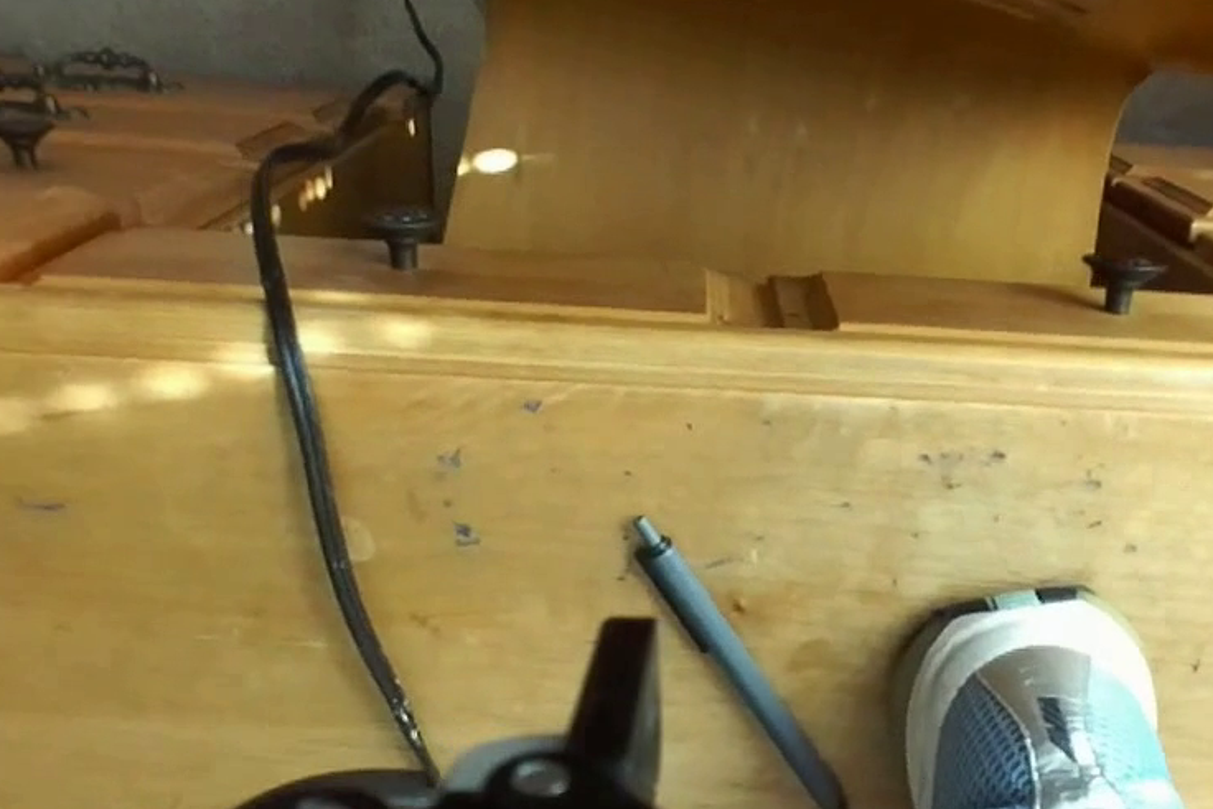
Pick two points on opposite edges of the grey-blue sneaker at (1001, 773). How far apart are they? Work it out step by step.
Real span ≈ 8.3 cm
Endpoints: (910, 789), (1160, 748)
Span in the image = √((1160 − 910)² + (789 − 748)²) = 253 px
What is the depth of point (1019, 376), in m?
0.38
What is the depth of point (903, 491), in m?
0.39
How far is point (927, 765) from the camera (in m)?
0.39
